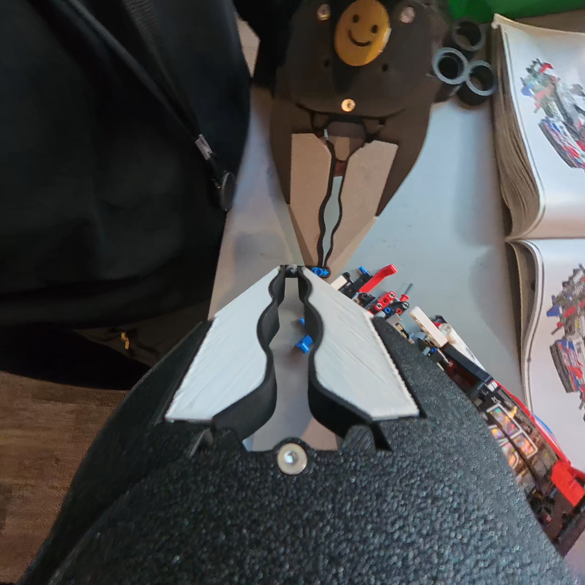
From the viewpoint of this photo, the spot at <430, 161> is 28.2 centimeters away.
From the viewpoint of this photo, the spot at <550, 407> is 26.6 centimeters away.
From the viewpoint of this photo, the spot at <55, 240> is 15.2 centimeters away.
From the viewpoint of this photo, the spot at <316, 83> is 14.1 centimeters away.
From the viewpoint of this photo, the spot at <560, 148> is 26.4 centimeters away.
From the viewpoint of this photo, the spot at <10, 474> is 79.3 centimeters away.
